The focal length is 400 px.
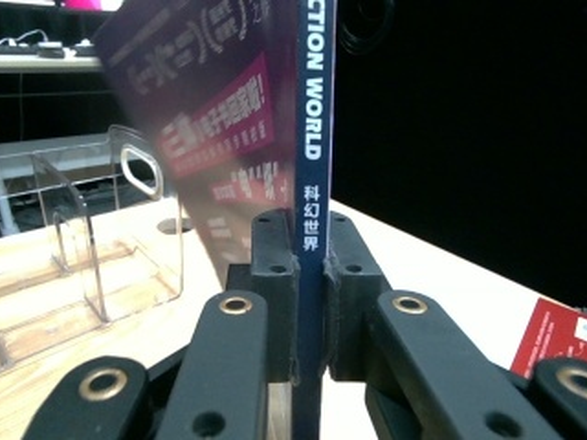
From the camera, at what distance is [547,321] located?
0.393m

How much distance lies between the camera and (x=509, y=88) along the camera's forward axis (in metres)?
1.152

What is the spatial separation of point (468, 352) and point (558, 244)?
1295 mm

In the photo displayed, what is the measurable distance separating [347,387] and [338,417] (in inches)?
1.17

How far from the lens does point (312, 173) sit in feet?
0.266

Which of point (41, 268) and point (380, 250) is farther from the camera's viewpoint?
point (380, 250)

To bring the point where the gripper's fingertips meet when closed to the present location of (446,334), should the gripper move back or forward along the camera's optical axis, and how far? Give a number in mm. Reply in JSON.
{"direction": "back", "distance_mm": 47}

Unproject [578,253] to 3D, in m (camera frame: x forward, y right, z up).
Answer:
(1.123, 0.756, -0.091)

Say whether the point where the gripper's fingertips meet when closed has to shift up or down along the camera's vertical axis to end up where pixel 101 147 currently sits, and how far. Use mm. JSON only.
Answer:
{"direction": "up", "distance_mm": 86}

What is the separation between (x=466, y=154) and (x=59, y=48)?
1.402 meters

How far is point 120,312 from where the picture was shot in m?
0.360

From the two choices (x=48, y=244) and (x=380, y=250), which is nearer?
(x=48, y=244)

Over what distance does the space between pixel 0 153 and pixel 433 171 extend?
1.676 m

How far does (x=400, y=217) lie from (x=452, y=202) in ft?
0.690

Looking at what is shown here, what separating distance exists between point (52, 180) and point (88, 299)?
11.2 cm

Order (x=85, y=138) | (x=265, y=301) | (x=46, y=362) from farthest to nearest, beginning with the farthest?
(x=85, y=138) > (x=46, y=362) > (x=265, y=301)

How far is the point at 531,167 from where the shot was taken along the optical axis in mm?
1156

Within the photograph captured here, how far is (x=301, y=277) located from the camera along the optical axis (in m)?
0.086

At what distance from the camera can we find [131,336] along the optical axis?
33.7 cm

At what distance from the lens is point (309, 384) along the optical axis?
0.090 meters

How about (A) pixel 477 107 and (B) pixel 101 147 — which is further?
(A) pixel 477 107

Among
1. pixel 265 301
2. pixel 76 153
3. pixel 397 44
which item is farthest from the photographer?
pixel 397 44

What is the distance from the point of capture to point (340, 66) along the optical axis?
5.097ft

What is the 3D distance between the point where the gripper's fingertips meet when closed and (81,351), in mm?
285

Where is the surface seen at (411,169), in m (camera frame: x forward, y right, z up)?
(1.437, 0.410, 0.177)

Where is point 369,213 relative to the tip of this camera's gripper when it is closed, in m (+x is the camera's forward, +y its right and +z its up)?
(1.509, 0.299, 0.033)

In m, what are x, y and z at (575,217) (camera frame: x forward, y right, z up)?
(1.108, 0.737, 0.007)
